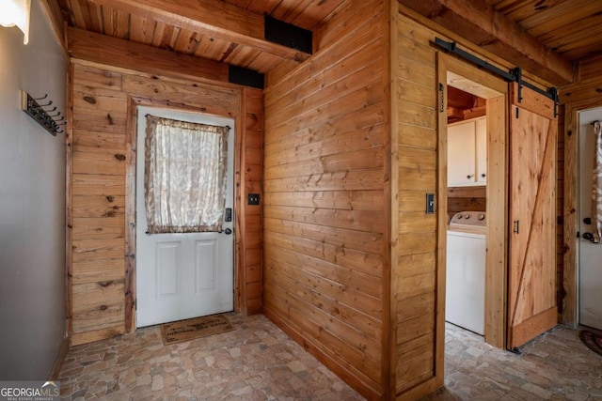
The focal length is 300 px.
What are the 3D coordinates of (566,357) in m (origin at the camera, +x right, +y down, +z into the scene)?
(2.13, 1.26, 2.37)

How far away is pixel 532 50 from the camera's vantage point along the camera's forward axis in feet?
7.88

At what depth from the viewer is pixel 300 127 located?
103 inches

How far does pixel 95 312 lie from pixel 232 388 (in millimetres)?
1536

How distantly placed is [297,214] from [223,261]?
46.0 inches

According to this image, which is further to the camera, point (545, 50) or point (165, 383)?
point (545, 50)

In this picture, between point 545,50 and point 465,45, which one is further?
point 545,50

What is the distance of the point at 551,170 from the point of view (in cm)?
291

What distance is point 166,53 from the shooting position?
110 inches

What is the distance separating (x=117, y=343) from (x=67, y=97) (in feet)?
7.06

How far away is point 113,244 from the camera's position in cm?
271

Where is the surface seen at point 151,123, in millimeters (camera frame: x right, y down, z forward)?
(-1454, -752, 2879)

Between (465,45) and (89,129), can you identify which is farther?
(89,129)

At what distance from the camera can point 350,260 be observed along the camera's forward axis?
2047 millimetres

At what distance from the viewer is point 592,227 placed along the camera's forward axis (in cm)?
284

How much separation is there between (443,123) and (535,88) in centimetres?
149

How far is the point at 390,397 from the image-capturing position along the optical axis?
1.75m

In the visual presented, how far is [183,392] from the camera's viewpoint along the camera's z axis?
6.32 feet

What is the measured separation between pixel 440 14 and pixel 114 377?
3273 mm

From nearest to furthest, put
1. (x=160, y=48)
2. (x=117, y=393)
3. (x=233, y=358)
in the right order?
(x=117, y=393)
(x=233, y=358)
(x=160, y=48)

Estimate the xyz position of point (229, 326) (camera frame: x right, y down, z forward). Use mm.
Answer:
(-712, 1247, 2920)

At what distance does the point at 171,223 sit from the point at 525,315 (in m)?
3.41

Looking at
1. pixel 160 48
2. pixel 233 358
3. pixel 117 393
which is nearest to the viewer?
pixel 117 393
